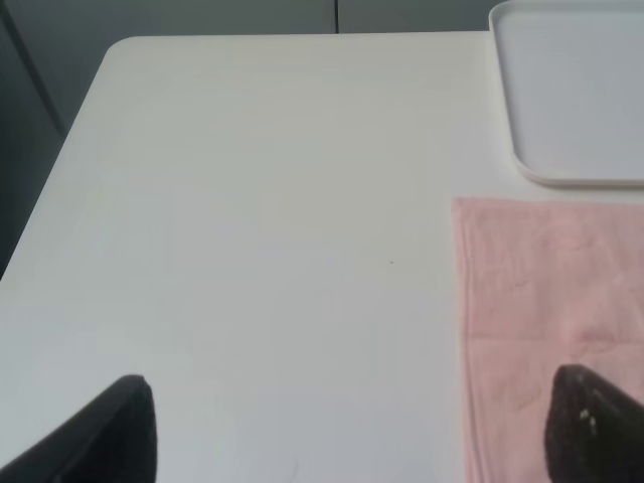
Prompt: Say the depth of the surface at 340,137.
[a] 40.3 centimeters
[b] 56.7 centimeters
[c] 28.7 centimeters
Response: [b]

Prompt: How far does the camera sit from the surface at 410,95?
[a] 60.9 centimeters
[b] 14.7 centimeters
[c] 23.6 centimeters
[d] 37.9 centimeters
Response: [a]

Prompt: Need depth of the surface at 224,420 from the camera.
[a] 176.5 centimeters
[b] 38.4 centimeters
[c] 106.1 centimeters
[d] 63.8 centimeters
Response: [b]

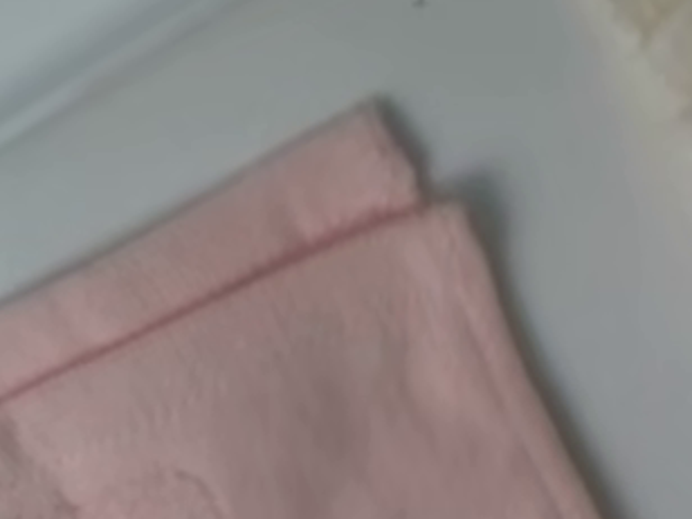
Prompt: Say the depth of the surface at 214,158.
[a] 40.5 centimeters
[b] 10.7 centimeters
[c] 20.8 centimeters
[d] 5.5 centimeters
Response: [c]

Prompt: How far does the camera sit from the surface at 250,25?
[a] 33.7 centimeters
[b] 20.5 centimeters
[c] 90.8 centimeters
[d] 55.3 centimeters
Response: [b]

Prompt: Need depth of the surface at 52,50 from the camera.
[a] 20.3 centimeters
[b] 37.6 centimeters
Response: [a]

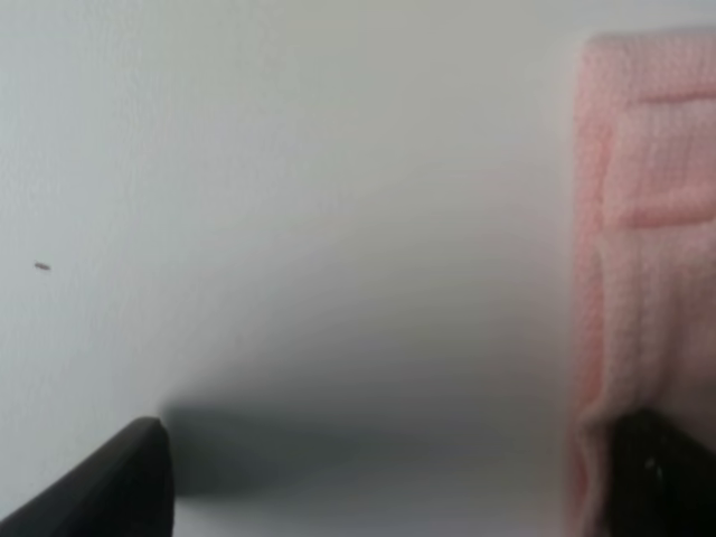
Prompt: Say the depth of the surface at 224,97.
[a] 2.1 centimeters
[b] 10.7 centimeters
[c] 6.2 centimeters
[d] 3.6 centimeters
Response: [b]

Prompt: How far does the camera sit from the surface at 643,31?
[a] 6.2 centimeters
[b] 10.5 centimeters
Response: [b]

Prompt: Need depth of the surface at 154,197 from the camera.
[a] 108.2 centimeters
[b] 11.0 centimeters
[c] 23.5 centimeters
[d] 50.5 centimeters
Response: [b]

